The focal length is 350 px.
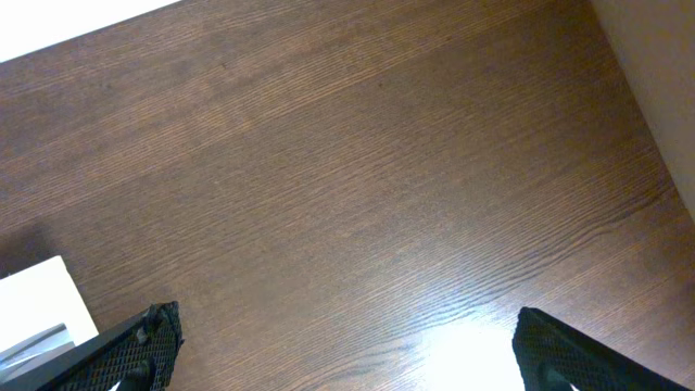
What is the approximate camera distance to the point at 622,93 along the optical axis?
41.4 cm

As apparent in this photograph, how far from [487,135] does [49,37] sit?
0.443m

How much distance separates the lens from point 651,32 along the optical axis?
0.380 metres

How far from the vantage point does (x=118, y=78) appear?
34.1 centimetres

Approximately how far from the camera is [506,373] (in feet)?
1.227

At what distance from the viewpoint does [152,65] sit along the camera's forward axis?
0.346 metres

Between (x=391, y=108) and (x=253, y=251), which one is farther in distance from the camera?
(x=391, y=108)

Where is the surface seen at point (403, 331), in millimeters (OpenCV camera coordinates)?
(61, 142, 362)

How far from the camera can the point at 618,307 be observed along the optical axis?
396mm

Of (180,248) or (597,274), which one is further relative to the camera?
(597,274)

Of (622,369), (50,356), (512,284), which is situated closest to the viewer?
(622,369)

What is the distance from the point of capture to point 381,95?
1.230ft

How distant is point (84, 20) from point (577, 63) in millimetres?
521

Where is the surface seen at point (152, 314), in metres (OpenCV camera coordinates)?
(-0.045, 0.029, 0.083)

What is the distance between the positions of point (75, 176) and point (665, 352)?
0.656 meters

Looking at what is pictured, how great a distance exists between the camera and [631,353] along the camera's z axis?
39.4 centimetres

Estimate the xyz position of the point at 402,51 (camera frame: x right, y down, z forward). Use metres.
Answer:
(0.063, -0.155, 0.381)

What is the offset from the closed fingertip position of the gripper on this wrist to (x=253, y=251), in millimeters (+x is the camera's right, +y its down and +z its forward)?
(-89, 22, 253)

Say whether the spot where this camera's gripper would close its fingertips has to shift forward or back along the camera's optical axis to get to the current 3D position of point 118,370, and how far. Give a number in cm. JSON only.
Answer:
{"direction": "back", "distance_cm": 2.4}

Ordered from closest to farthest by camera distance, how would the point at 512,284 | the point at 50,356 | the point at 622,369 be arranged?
the point at 622,369 → the point at 50,356 → the point at 512,284

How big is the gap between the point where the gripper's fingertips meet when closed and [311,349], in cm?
28.3

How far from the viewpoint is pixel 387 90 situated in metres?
0.376

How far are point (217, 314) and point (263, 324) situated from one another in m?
0.045

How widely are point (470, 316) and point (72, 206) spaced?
1.347ft

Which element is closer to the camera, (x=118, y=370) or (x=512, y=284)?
(x=118, y=370)

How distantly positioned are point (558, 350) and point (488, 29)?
1.332ft

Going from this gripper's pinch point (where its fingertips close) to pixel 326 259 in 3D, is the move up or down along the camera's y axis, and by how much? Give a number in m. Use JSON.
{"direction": "down", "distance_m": 0.031}
